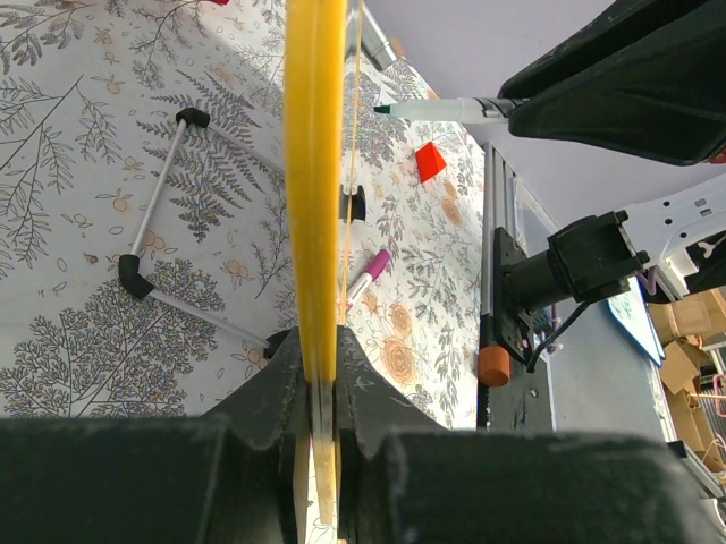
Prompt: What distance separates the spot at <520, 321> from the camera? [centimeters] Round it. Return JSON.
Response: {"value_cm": 59}

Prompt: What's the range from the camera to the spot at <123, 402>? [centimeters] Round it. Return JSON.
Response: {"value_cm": 23}

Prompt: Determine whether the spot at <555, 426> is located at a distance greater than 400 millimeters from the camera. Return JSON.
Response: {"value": true}

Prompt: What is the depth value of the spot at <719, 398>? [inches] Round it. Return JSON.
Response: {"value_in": 146}

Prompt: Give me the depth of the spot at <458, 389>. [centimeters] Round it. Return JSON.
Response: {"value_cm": 46}

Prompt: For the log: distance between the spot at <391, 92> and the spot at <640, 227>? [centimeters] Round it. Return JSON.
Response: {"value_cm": 33}

